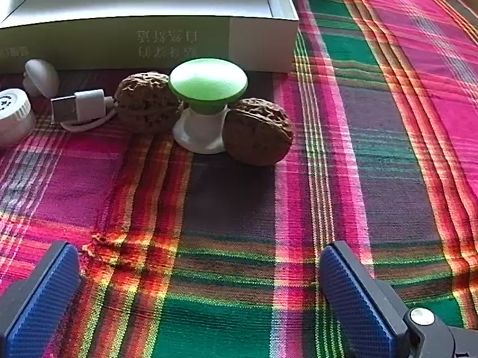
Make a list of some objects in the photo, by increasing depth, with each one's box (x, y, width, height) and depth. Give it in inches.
green and white knob: [169, 58, 79, 97], 5.5 in
white usb cable: [51, 89, 65, 44], 6.4 in

